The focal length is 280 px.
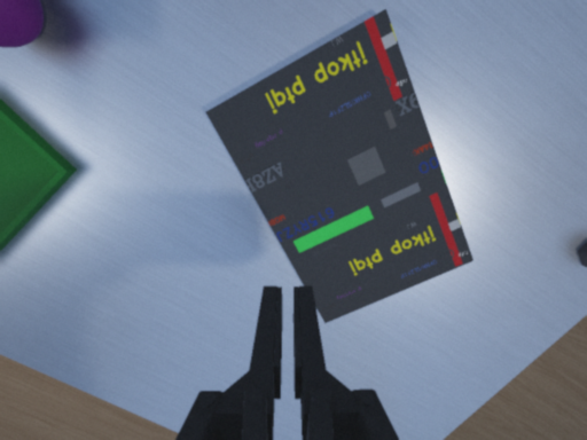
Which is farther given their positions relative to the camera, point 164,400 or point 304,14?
point 164,400

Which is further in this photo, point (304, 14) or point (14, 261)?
point (14, 261)

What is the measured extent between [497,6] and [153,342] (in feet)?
1.231

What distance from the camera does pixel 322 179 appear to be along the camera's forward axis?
0.669 feet

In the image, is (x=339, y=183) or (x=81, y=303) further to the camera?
(x=81, y=303)

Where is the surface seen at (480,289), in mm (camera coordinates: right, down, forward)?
(164, 61, 249)

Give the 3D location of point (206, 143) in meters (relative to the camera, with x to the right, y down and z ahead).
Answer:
(-0.064, -0.057, 0.211)

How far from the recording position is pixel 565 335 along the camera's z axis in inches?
40.14

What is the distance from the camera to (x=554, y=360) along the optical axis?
41.50 inches

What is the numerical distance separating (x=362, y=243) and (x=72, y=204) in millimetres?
231

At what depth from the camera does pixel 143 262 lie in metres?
0.241

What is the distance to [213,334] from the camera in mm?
263

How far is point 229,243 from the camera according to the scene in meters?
0.235

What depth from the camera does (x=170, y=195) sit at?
0.223m

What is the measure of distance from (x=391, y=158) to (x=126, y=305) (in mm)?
255

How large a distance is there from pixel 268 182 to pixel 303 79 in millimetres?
72

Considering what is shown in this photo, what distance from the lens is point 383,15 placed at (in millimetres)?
173
